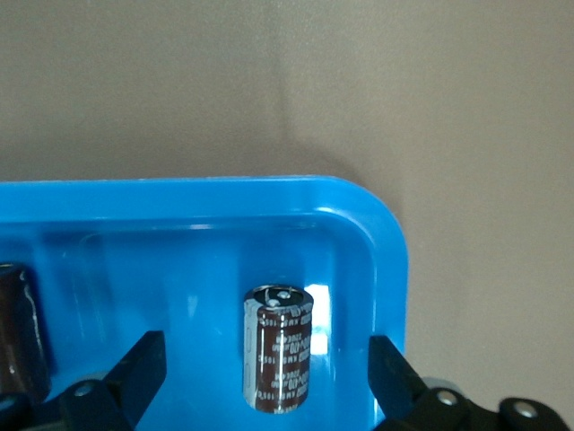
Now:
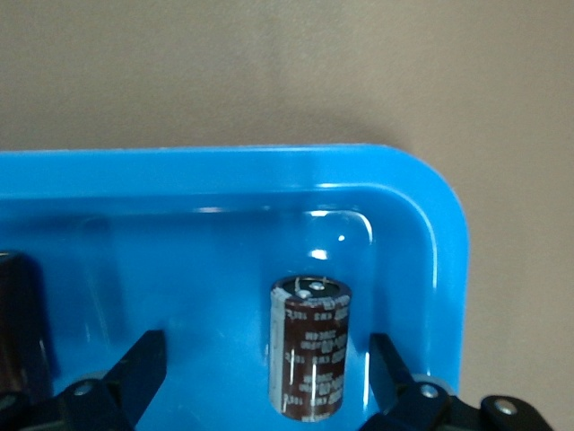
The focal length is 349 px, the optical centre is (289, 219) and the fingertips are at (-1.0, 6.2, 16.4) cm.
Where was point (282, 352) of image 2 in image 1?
[255, 355]
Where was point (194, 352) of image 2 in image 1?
[180, 351]
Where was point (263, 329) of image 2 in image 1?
[239, 331]
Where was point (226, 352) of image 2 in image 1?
[206, 353]
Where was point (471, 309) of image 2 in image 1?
[421, 311]
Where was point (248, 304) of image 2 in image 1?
[227, 310]
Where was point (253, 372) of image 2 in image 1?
[231, 370]
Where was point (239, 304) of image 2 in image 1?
[219, 309]
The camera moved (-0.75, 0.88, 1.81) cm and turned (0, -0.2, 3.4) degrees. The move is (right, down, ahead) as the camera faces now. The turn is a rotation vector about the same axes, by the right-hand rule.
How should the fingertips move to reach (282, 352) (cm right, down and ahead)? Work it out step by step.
In image 1: (255, 355)
Lens distortion: small
With the camera's turn undone = (255, 355) rotated by (0, 0.2, -3.4) degrees = (264, 357)
Shift in x = 264 - 282 = -18 px
Pixels from centre = 264 - 289 = -25 px
Depth = (focal length · move right - pixels from centre · move ahead) / shift = (349 · (-0.75) - (-25) · 1.81) / (-18) = (-261.75 - (-45.25)) / (-18) = -216.5 / (-18) = 12.0 cm
Right of the camera = (x - centre x) · depth / focal length = (282 - 289) · 12.0 / 349 = -0.2 cm
Down from the camera = (y - centre y) · depth / focal length = (352 - 219) · 12.0 / 349 = 4.6 cm
Offset = (right, down, depth) - fingertips = (-0.2, 4.6, 12.0) - (-1.0, 6.2, 16.4) = (0.8, -1.6, -4.4) cm
Between the fingers? no
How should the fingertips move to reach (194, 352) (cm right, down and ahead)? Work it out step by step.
In image 1: (180, 351)
Lens distortion: small
With the camera's turn undone = (180, 351) rotated by (0, 0.2, -3.4) degrees = (189, 357)
Shift in x = 189 - 194 = -5 px, too small to triangulate
Depth by eye ≈ 14.8 cm
Right of the camera = (x - centre x) · depth / focal length = (194 - 289) · 14.8 / 349 = -4.0 cm
Down from the camera = (y - centre y) · depth / focal length = (352 - 219) · 14.8 / 349 = 5.6 cm
Offset = (right, down, depth) - fingertips = (-4.0, 5.6, 14.8) - (-1.0, 6.2, 16.4) = (-3.0, -0.6, -1.6) cm
Between the fingers? maybe
